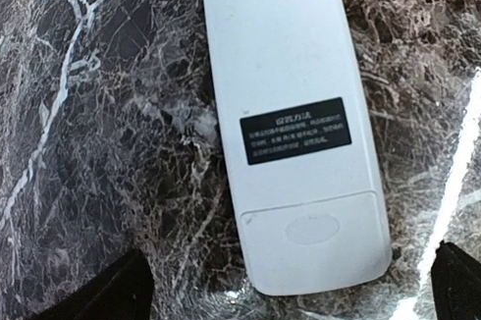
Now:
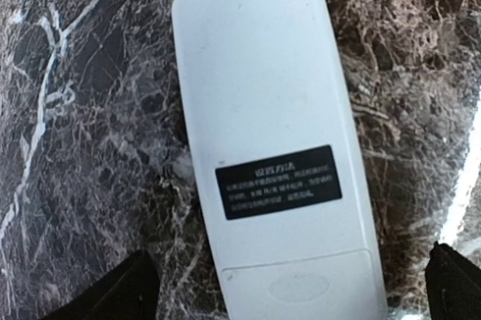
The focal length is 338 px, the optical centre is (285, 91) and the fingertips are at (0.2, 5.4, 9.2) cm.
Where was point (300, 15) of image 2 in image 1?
out of view
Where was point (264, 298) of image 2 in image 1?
[280, 241]
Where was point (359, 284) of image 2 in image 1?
[367, 225]
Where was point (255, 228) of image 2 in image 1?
[274, 172]
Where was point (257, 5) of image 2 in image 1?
out of view
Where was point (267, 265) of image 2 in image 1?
[284, 207]
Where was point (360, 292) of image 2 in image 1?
[368, 233]
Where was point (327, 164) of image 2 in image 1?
[339, 114]
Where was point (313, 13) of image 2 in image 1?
out of view
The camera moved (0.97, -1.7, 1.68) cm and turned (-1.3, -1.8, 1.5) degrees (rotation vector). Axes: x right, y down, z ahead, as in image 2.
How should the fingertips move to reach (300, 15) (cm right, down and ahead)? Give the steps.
Same point in image 1: out of view, so can't triangulate
Depth by eye ≈ 10.6 cm
Right of the camera = (x − centre x) × depth / focal length = (300 − 285) × 10.6 / 338 = 0.5 cm
Down from the camera = (y − centre y) × depth / focal length = (15 − 91) × 10.6 / 338 = -2.4 cm
From the fingertips = (right, down, depth) − fingertips = (0.5, -2.4, 10.6) − (0.2, 5.4, 9.2) = (0.3, -7.8, 1.4) cm
Between the fingers? no
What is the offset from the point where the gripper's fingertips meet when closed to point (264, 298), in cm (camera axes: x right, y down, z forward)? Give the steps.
Same point in image 1: (280, 241)
Lens distortion: too large to triangulate
Depth by eye ≈ 9.5 cm
Right of the camera ≈ -0.7 cm
Down from the camera ≈ 6.7 cm
From the fingertips = (right, down, depth) − fingertips = (-0.7, 6.7, 9.5) − (0.2, 5.4, 9.2) = (-0.9, 1.3, 0.3) cm
Between the fingers? maybe
